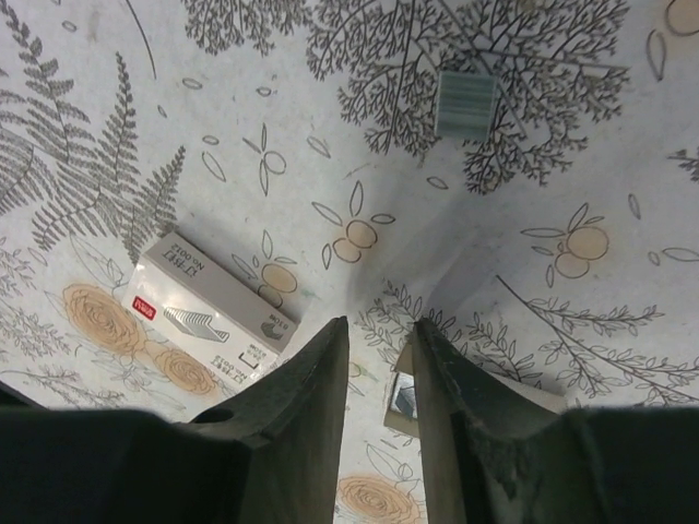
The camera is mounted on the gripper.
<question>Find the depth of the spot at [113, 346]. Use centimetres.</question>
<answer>22.0 cm</answer>
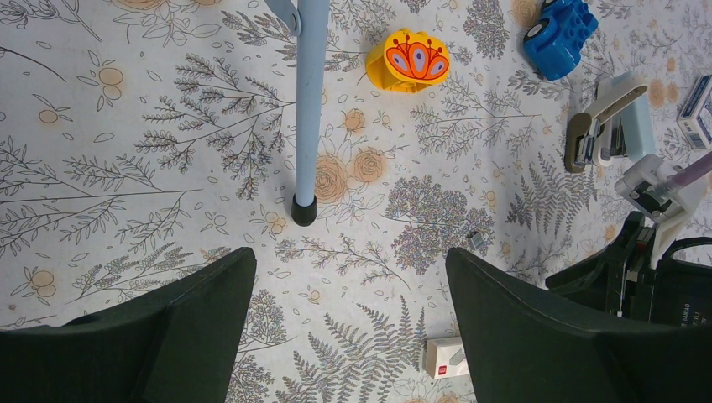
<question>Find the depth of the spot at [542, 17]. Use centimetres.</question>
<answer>37.0 cm</answer>
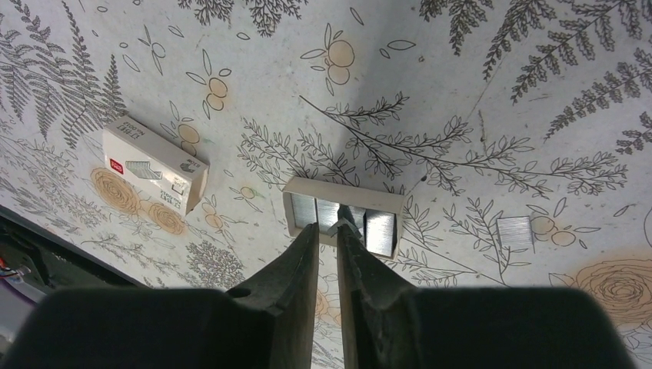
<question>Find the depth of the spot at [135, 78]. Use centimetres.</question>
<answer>16.3 cm</answer>
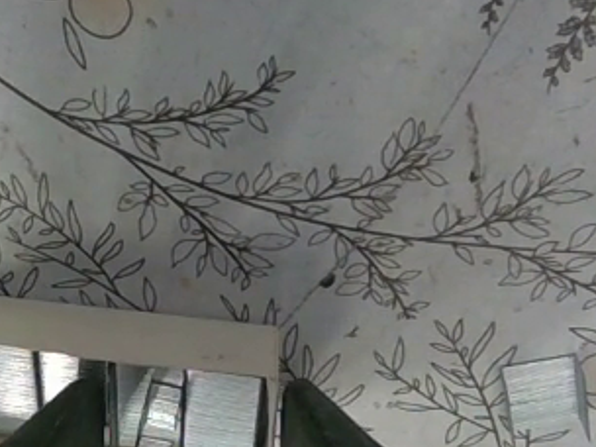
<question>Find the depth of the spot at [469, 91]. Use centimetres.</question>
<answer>12.4 cm</answer>
